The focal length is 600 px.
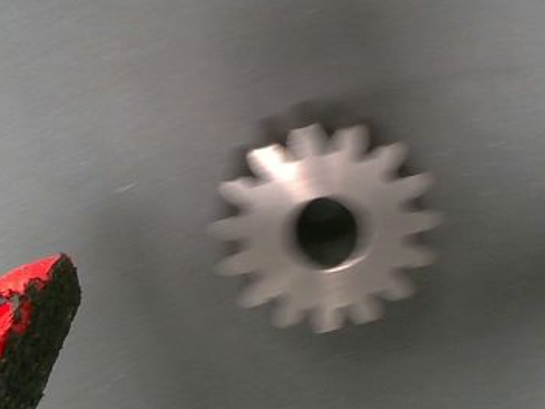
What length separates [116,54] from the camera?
0.399ft

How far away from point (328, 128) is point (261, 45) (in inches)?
0.89

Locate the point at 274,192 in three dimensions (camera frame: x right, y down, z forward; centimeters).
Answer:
(0.0, -0.2, 10.6)

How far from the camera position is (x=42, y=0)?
0.118 m

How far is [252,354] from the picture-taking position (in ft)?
0.483

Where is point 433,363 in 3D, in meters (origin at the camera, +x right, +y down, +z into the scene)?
(0.040, 0.039, 0.150)

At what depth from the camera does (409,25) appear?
121mm

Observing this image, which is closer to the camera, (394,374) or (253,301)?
(253,301)

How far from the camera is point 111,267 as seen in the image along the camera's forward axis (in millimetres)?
138

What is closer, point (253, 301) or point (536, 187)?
point (253, 301)

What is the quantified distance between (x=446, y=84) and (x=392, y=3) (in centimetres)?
2.1

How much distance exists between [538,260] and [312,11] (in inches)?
3.12

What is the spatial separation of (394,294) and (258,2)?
6.3cm

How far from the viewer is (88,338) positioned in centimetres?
14.5

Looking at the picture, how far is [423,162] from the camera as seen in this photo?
0.131 meters

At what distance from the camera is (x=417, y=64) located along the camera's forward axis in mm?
124

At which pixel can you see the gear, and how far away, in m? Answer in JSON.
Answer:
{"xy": [324, 227], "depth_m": 0.119}
